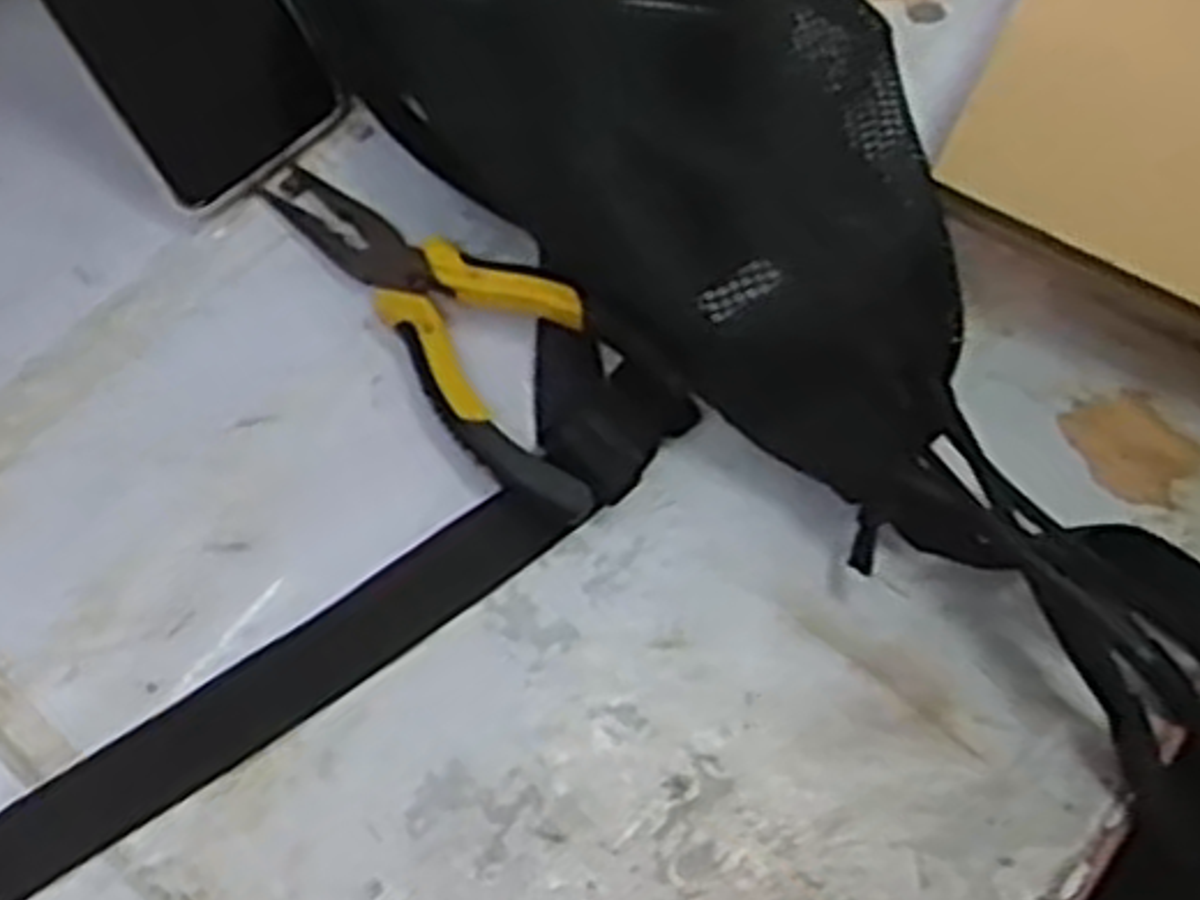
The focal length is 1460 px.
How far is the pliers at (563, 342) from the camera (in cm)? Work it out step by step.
Edge pixels: (290, 163), (631, 488)
Actual size parallel to the image plane ≈ 15.3 cm
Size in the image = √((631 − 290)² + (488 − 163)²) = 471 px
Depth = focal length × actual size ÷ size in the image = 1460 × 15.3 ÷ 471 = 47.4 cm
